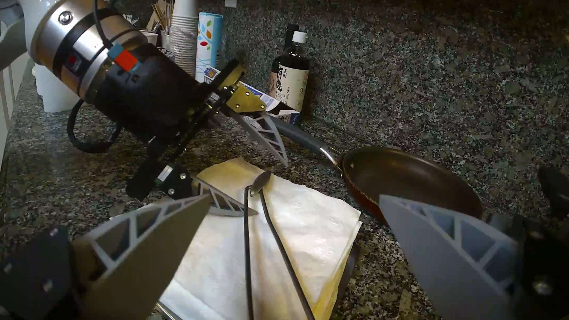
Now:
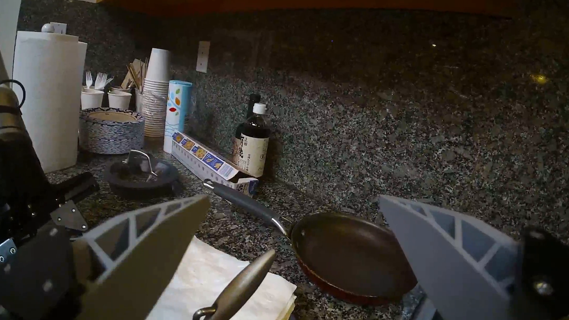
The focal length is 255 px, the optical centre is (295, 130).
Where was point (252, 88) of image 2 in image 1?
[289, 20]
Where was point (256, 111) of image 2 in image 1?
[296, 39]
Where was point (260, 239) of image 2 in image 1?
[306, 170]
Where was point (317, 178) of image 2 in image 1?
[360, 115]
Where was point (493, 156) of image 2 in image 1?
[559, 90]
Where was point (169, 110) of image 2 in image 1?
[200, 44]
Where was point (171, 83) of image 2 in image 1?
[201, 15]
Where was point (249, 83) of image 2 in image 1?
[285, 14]
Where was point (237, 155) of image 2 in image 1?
[274, 90]
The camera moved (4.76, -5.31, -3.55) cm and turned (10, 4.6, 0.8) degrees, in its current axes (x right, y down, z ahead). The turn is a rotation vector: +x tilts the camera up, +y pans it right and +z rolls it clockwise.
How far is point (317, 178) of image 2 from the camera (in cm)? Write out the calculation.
Match in image 1: (360, 115)
Lens distortion: small
Corrected for the turn = (360, 115) rotated by (-10, -4.6, -0.8) degrees = (339, 159)
Parallax in x = 339 - 317 = 22 px
Pixels from centre = 339 - 295 = 44 px
Depth = (focal length * move right - pixels from centre * move ahead) / parallax = (255 * 4.76 - 44 * (-3.55)) / 22 = (1213.8 - (-156.2)) / 22 = 1370 / 22 = 62.3 cm
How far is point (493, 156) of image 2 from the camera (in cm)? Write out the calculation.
Match in image 1: (559, 90)
Lens distortion: too large to triangulate
Estimated depth ~ 39.2 cm
